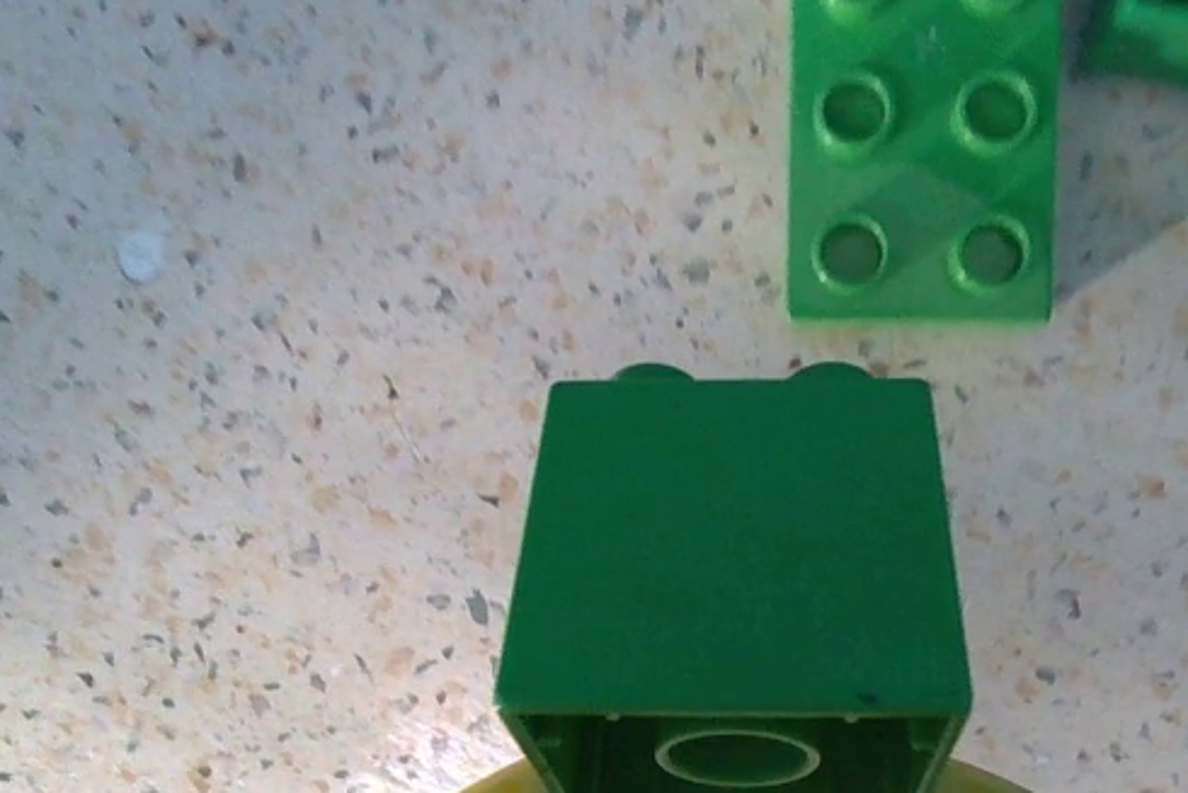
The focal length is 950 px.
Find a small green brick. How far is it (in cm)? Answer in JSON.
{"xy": [735, 660], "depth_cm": 6.3}
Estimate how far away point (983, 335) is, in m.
0.131
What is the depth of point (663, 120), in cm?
13.2
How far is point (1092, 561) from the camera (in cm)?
13.2
